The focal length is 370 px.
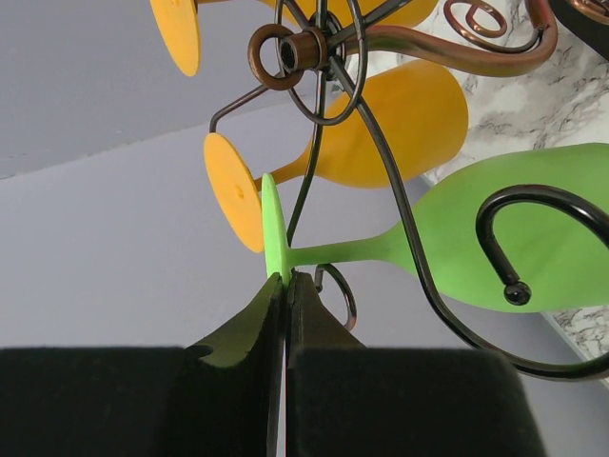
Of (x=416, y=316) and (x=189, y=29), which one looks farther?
(x=416, y=316)

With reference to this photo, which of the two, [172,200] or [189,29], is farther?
[172,200]

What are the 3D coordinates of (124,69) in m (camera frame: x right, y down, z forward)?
(-0.234, -0.209, 0.469)

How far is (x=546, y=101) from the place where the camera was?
37.3 cm

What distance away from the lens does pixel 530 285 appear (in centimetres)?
15.5

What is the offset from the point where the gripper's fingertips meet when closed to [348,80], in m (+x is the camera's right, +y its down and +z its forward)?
(0.022, -0.073, -0.016)

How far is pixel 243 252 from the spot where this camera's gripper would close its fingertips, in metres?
0.345

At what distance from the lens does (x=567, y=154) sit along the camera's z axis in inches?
6.58

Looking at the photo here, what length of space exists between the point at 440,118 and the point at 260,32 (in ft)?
0.517

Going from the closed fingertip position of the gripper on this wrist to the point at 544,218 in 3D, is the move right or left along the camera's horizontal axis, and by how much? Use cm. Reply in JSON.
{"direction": "right", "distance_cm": 10.3}

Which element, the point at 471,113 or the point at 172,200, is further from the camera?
the point at 172,200

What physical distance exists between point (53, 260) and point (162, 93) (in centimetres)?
26.3

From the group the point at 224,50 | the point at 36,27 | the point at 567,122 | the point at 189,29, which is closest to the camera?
the point at 189,29

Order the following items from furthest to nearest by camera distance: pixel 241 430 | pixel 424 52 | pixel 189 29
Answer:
1. pixel 189 29
2. pixel 424 52
3. pixel 241 430

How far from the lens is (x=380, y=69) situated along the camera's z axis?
55.5 cm

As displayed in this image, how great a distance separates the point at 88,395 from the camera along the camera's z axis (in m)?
0.031

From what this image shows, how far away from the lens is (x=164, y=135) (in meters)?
0.575

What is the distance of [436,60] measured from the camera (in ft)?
0.508

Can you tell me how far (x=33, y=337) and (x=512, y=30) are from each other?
0.590 m

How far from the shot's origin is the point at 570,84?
13.79 inches

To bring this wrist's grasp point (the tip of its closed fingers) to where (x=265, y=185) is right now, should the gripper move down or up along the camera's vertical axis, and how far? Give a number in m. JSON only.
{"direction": "up", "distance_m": 0.039}

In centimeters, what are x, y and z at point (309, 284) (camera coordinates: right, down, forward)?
(0.1, 1.7, 12.6)

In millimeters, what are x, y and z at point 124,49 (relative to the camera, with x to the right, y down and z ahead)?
(-225, -225, 452)

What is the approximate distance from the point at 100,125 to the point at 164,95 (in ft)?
0.313

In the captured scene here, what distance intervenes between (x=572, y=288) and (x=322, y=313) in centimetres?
12.4

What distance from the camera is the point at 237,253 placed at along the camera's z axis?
483 millimetres

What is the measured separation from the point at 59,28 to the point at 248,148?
10.70 inches
